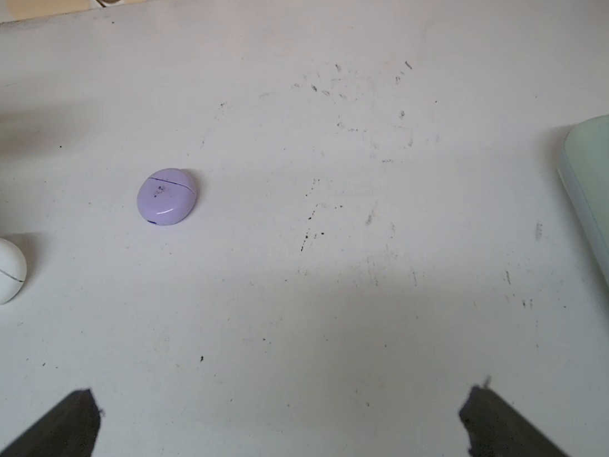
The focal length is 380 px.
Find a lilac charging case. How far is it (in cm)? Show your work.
Pixel: (168, 190)
Endpoints: (145, 219), (189, 175)
Size in the image = sqrt((189 - 145)**2 + (219 - 175)**2) = 62 px
True size ~ 4.8 cm
Depth = focal length * true size / size in the image = 380 * 4.8 / 62 = 29.4 cm
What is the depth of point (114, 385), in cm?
25.0
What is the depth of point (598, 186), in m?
0.24
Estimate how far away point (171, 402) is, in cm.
24.0
